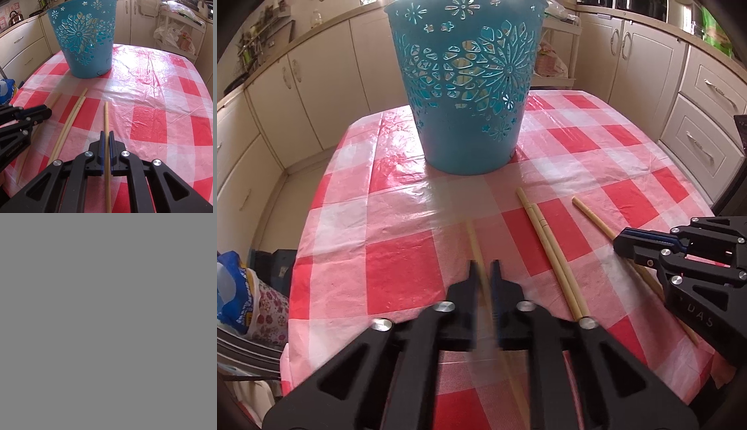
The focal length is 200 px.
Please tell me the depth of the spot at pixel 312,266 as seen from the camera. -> 12.2 centimetres.
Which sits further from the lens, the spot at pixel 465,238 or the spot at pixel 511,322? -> The spot at pixel 465,238.
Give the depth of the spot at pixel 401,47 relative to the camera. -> 9.8 centimetres.
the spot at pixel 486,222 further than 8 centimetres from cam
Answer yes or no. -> Yes.
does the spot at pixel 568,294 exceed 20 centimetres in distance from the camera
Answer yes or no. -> No.
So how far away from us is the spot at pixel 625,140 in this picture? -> 23.7 centimetres.
